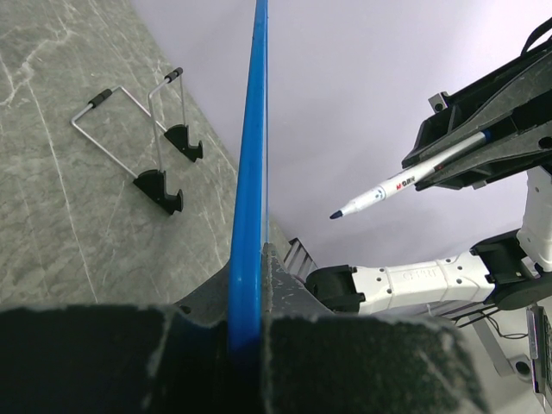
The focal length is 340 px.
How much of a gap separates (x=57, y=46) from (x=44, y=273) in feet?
1.110

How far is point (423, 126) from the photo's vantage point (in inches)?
9.84

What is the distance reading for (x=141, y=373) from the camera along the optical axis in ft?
0.103

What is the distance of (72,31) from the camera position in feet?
1.650

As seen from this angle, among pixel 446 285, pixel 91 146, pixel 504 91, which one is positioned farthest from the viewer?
pixel 446 285

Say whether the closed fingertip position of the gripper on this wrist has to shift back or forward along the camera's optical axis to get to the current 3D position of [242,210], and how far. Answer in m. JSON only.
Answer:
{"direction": "back", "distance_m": 0.075}

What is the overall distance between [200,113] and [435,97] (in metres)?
0.569

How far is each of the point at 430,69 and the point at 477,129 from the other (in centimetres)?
53.1

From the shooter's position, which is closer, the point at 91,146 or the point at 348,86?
the point at 91,146

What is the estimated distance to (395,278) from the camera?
0.486 metres

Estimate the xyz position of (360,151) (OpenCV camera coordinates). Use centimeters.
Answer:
(18.5, -12.4, 72.4)

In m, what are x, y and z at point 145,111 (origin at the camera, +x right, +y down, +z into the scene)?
(-0.215, -0.162, 0.557)

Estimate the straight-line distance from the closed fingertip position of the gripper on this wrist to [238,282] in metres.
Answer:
0.083

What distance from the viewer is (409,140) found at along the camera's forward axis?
695 mm

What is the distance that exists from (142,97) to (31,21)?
17.3 centimetres

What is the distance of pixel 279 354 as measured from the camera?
3.2cm

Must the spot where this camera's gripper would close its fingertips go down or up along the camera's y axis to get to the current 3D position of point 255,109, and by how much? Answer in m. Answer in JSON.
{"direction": "up", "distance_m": 0.047}

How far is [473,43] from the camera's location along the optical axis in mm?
622

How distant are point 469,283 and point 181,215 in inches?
16.69

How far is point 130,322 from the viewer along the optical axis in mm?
34

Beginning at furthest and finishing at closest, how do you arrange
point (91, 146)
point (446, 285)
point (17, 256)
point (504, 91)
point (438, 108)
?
1. point (446, 285)
2. point (91, 146)
3. point (17, 256)
4. point (438, 108)
5. point (504, 91)

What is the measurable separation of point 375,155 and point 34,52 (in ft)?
1.982

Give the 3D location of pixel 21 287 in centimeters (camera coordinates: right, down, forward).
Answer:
(-21.0, 6.5, 27.7)

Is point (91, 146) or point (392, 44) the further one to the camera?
point (392, 44)

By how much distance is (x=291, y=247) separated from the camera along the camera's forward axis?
0.779m

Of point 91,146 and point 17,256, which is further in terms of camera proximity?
point 91,146

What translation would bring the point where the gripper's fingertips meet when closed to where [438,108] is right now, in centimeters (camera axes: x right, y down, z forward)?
(13.4, -9.7, 11.3)
